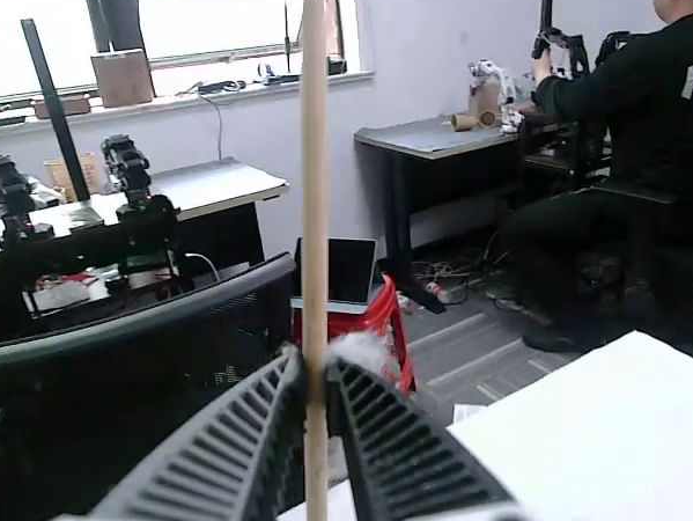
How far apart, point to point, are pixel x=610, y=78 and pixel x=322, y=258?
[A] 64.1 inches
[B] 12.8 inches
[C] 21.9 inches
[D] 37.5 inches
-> [A] 64.1 inches
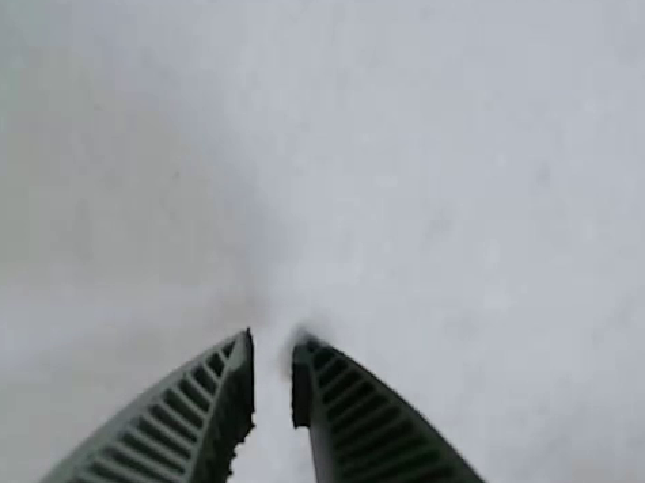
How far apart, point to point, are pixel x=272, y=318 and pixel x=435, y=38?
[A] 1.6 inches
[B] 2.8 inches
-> [B] 2.8 inches
